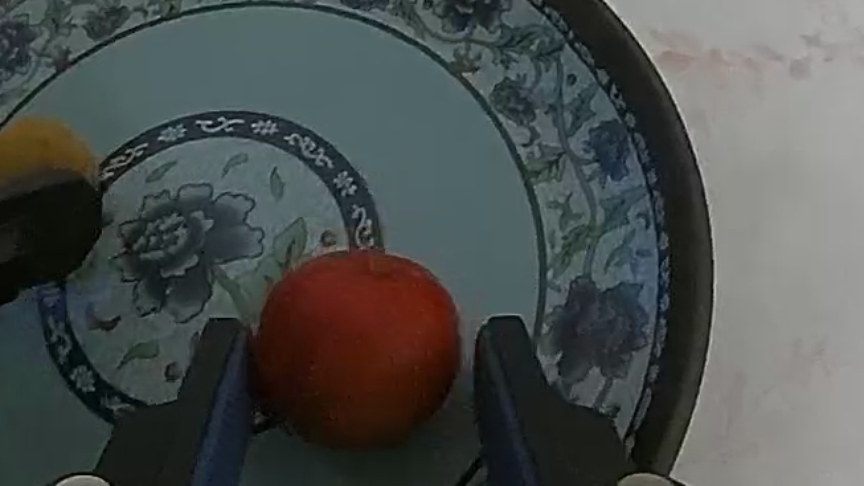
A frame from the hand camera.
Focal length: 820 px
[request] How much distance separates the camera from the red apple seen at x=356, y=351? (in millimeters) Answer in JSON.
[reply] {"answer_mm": 107}
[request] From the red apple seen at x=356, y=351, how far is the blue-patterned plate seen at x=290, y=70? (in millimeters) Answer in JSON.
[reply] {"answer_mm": 77}
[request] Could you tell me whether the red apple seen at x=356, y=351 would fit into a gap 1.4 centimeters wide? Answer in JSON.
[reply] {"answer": false}
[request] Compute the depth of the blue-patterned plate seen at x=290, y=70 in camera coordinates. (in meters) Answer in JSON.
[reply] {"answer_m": 0.170}
